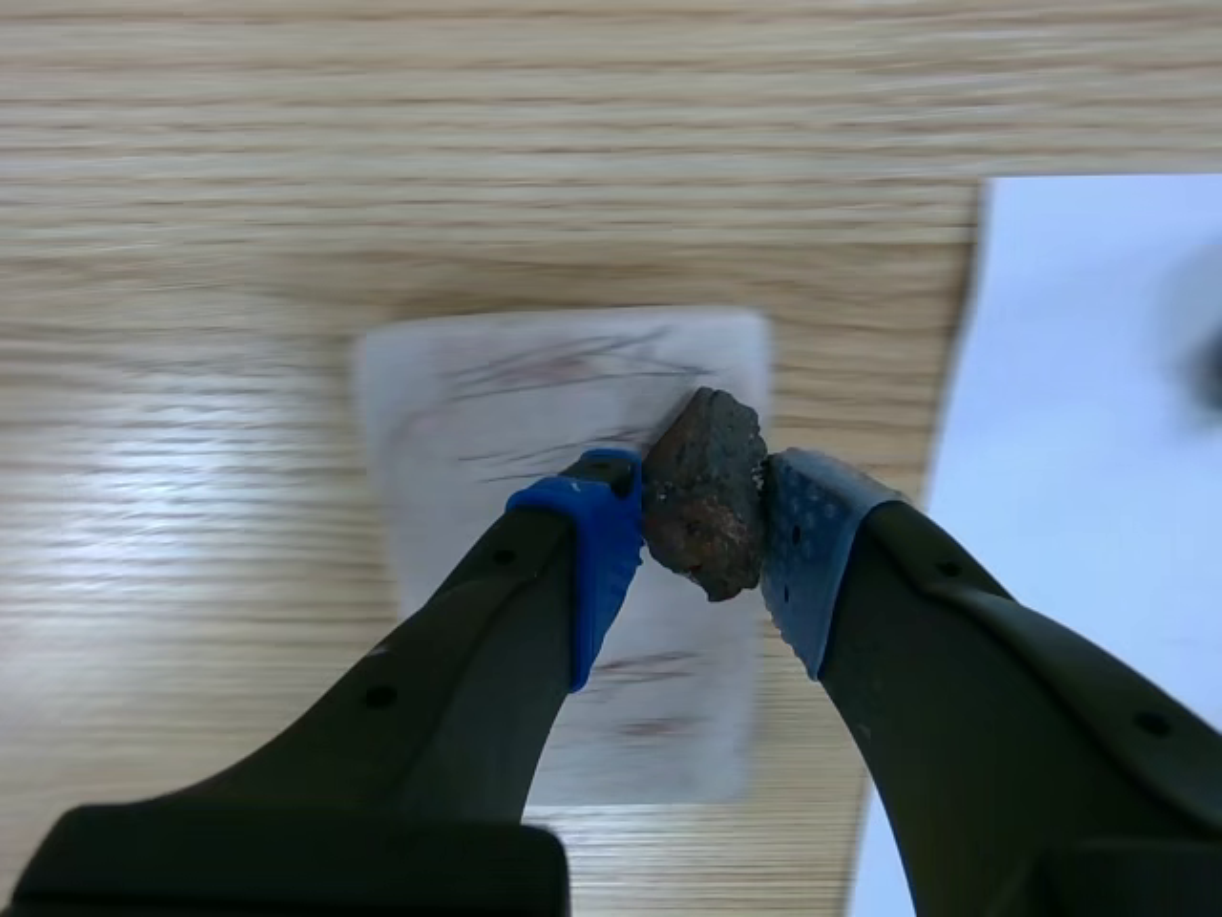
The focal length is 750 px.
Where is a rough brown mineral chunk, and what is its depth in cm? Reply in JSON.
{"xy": [701, 524], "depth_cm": 12.7}
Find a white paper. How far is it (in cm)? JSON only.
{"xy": [1079, 447], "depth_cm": 12.6}
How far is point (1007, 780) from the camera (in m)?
0.08
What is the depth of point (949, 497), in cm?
13.1
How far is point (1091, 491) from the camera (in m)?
0.13
